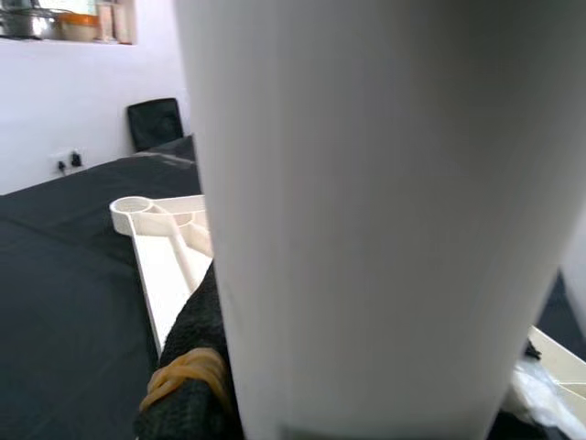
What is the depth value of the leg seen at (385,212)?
49mm
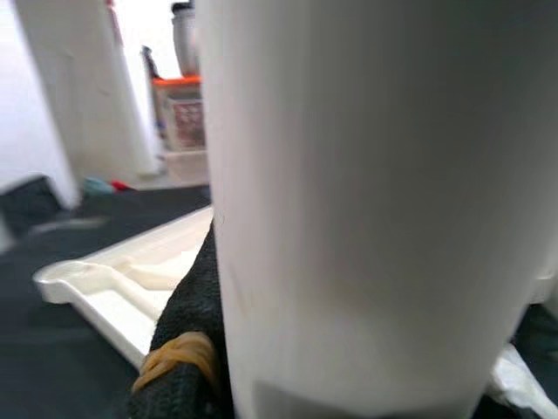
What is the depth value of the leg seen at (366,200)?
49mm
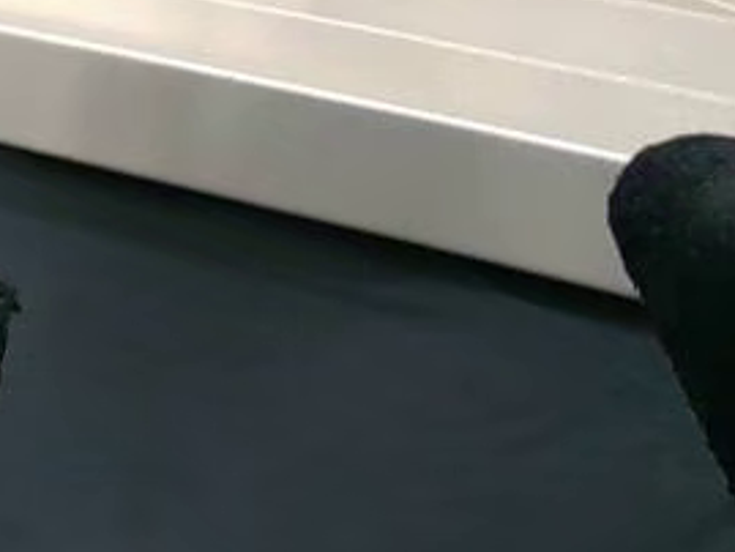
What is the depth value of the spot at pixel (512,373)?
225mm
